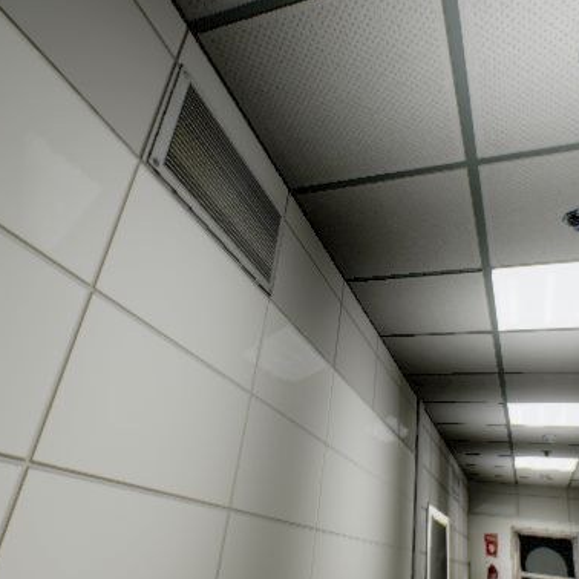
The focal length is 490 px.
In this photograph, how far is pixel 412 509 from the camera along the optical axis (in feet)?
17.1

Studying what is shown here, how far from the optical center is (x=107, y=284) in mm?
1547

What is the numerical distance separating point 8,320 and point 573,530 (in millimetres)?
11390

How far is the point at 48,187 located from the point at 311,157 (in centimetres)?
144

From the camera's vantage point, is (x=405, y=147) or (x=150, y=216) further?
(x=405, y=147)

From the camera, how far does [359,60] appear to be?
2.02 meters

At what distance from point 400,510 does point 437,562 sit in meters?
2.33

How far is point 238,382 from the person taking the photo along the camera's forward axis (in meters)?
2.17

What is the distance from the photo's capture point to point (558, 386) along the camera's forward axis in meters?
4.81

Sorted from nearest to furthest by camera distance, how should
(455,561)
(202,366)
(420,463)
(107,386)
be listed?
(107,386) → (202,366) → (420,463) → (455,561)

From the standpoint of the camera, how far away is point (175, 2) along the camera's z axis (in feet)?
6.45

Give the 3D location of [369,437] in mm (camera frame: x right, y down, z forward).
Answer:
(668, 1217, 3923)

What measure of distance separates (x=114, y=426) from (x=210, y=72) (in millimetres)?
1510

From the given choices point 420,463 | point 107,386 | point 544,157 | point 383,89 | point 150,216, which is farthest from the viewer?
point 420,463

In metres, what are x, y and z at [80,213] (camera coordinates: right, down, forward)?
(-0.60, -0.22, 1.48)

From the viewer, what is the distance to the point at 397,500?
182 inches

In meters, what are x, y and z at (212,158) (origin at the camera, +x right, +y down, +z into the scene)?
(-0.31, -0.54, 2.09)

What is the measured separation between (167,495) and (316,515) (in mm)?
1414

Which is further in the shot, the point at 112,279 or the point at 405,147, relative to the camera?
the point at 405,147

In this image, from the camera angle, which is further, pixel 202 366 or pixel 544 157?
pixel 544 157

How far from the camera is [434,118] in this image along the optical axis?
2203 millimetres

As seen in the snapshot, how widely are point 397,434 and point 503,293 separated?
6.69 ft

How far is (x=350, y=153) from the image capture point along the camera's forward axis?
2479mm
